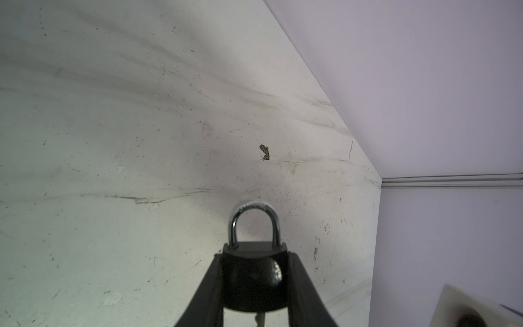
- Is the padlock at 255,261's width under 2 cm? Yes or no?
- No
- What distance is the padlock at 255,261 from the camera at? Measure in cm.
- 8.4 cm
